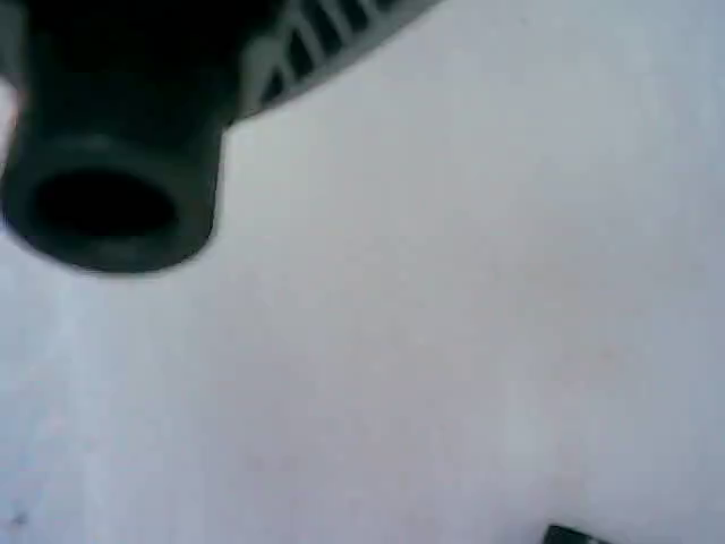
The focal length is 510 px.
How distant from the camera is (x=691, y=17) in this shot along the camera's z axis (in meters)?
0.189

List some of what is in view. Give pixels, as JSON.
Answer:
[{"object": "black sleeve", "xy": [108, 204]}]

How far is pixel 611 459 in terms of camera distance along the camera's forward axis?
0.210 metres
